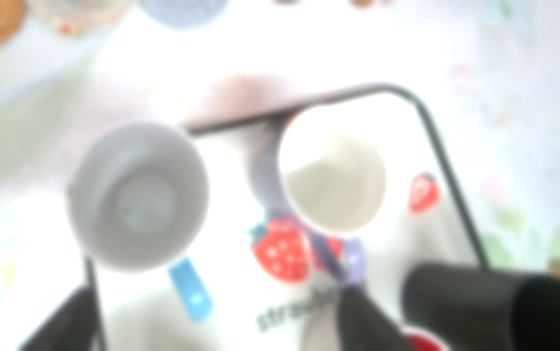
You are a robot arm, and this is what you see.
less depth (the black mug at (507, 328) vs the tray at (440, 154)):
The black mug.
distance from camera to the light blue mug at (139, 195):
266 millimeters.
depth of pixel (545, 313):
308 millimeters.
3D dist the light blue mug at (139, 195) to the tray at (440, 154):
305 millimeters.
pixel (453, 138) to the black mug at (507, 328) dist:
204 millimeters.
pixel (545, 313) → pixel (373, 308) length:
285 millimeters.
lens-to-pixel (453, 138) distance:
405 millimeters.
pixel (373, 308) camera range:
92 millimeters.
